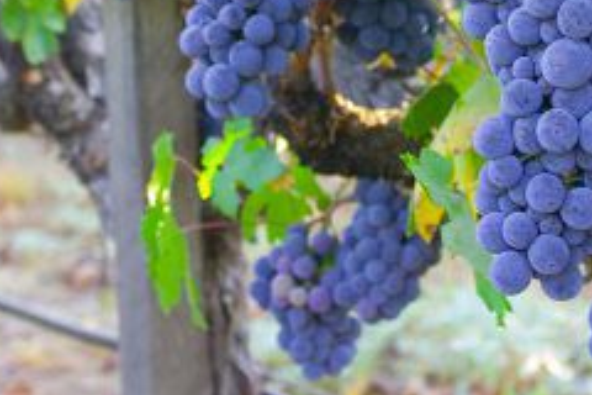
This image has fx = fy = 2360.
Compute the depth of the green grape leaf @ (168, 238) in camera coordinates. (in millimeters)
1265 millimeters
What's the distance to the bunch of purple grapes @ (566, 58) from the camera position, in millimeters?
833 millimeters
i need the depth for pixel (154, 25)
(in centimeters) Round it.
144 centimeters
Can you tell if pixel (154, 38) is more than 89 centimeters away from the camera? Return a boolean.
true
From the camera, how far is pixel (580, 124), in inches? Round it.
33 inches
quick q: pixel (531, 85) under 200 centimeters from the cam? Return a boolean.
true
